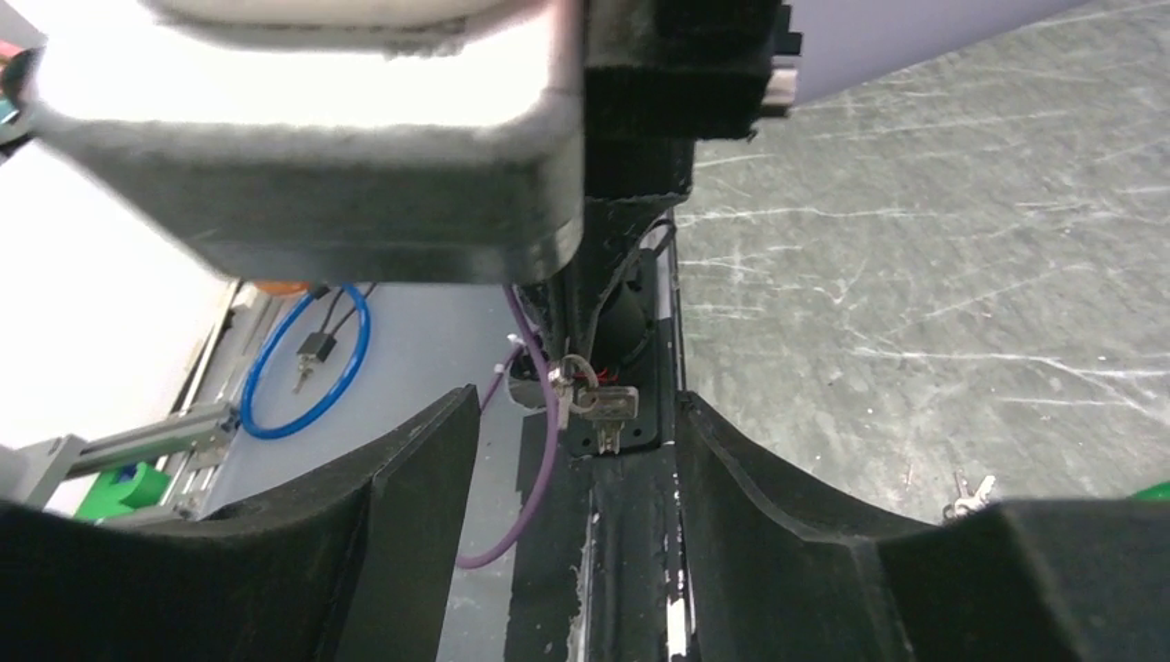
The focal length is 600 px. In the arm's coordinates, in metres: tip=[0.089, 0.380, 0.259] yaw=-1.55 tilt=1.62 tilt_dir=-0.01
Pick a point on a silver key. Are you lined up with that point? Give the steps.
Silver key: pixel (611, 400)
Going straight down, the gripper lands at: (777, 658)
Offset right in the picture ≈ -0.004 m
Offset up in the picture ≈ 0.024 m
Picture right, in the arm's axes = (cos(yaw), sin(yaw)) = (cos(-1.55), sin(-1.55)) = (0.021, -1.000)
Picture up, in the arm's axes = (-sin(yaw), cos(yaw)) = (1.000, 0.021)
Move = offset right · picture right + offset up · picture up = -0.004 · (0.021, -1.000) + 0.024 · (1.000, 0.021) = (0.024, 0.005) m
Target = tip + move = (0.089, 0.380) + (0.024, 0.005) = (0.113, 0.385) m
Distance to move = √(0.024² + 0.005²) = 0.025 m
Lined up (within 0.02 m)? 0.025 ≥ 0.02, so no
